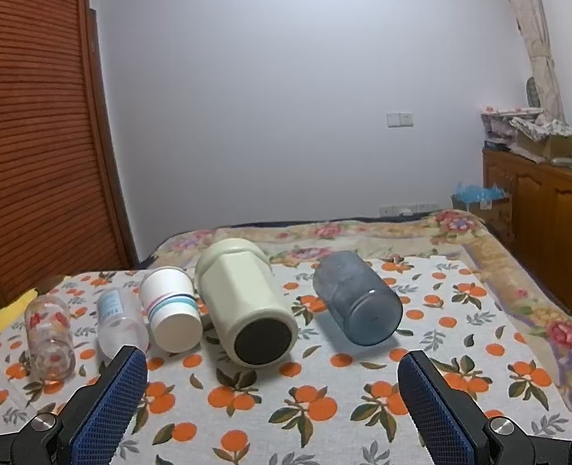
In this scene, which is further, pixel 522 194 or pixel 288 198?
pixel 288 198

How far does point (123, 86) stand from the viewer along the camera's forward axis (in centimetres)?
214.5

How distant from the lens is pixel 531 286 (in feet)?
2.68

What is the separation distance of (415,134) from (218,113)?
1.30 metres

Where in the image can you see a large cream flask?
(245, 306)

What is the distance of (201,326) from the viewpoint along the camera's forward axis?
0.34 meters

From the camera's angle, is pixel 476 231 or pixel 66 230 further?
pixel 476 231

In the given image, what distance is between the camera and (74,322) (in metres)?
0.41

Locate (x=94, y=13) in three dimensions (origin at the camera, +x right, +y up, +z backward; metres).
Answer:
(-1.324, 1.581, -1.855)

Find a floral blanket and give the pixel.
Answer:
(566, 333)

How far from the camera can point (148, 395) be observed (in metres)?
0.28

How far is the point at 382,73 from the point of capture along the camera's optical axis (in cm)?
202.1

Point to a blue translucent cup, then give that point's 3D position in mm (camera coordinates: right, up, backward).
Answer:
[357,298], at (66, -61, -316)

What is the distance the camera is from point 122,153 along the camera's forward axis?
230.6 centimetres

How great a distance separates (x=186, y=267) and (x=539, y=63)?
7.322 feet

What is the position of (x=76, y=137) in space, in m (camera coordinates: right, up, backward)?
(-0.792, 0.377, -1.131)

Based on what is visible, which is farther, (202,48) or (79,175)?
(202,48)

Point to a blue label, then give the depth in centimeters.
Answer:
(112, 304), 34.0 centimeters

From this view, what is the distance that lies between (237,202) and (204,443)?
7.167 ft

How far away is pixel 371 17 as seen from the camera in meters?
1.90

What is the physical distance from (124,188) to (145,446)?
8.133 feet
